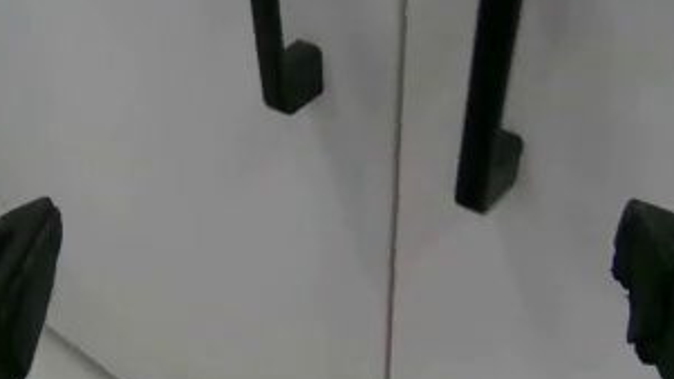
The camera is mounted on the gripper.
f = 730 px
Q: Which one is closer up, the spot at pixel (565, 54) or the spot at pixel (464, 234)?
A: the spot at pixel (565, 54)
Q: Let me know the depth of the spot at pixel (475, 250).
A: Looks like 255 millimeters.
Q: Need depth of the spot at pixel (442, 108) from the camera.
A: I'd estimate 227 millimeters.
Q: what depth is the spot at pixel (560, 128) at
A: 205 millimeters from the camera.
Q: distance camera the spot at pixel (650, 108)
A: The spot at pixel (650, 108) sits about 183 millimeters away.
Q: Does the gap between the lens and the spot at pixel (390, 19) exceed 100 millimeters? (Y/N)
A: Y
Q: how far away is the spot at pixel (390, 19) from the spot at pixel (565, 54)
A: That's roughly 53 millimeters.
